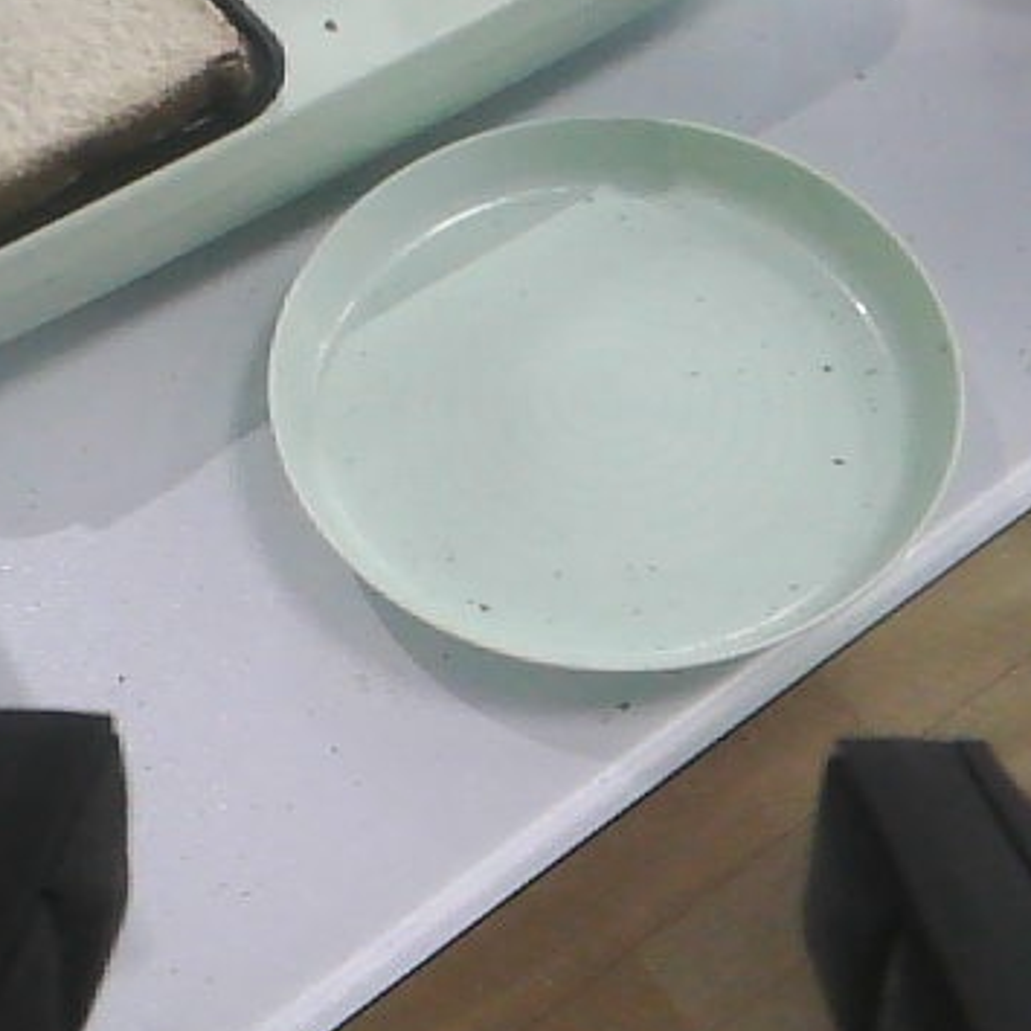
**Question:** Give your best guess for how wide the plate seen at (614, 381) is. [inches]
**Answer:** roughly 7.2 inches

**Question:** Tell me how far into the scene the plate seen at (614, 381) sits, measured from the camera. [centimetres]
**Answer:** About 39.9 centimetres.

